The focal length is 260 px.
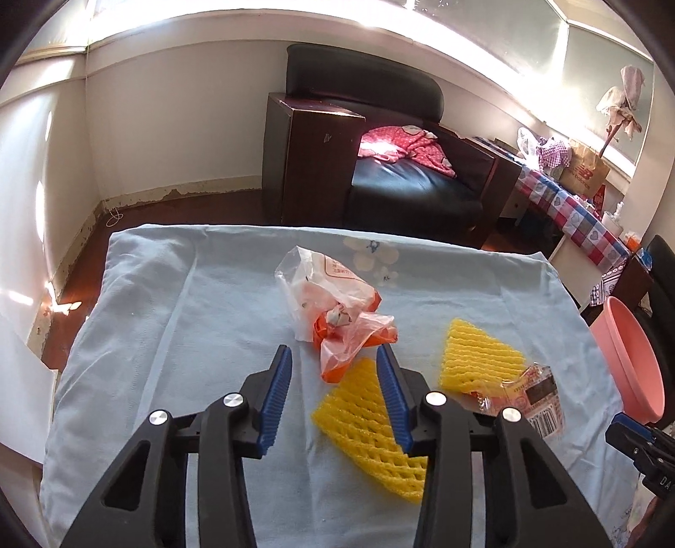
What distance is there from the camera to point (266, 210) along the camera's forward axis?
1001mm

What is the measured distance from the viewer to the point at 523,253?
1398mm

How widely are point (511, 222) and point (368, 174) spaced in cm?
160.5

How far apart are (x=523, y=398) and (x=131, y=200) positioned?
1637 millimetres

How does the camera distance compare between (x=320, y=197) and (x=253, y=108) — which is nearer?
(x=320, y=197)

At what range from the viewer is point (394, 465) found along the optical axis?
4.10 inches

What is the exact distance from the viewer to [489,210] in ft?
2.920

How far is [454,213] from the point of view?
2.670 ft

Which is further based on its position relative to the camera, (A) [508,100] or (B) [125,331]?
(A) [508,100]

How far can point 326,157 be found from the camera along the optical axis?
588 millimetres

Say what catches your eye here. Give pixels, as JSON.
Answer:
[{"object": "orange-and-clear plastic bag", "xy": [333, 312]}]

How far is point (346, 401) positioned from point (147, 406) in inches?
4.60

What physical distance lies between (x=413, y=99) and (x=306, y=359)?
4.320 ft

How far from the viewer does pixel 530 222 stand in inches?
63.83

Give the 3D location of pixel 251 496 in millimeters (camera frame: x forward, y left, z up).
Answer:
(93, 42, -105)

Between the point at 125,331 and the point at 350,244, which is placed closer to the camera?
the point at 125,331

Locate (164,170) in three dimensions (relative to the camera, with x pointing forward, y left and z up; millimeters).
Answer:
(1034, 883, 603)

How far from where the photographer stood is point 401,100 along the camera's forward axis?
969 millimetres
